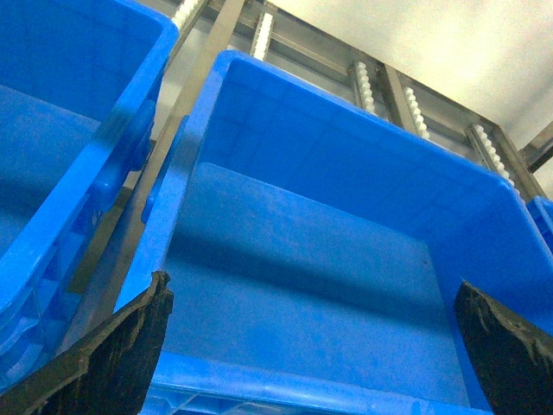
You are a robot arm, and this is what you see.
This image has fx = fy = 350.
Q1. Relative to the TCP, is the shallow blue plastic tray at 317,238 off to the right? (Y/N)
A1. Y.

Q2. how far ahead of the gripper tips is the shallow blue plastic tray at 317,238 along its axis
I need it in millimetres.
A2. 329 millimetres.

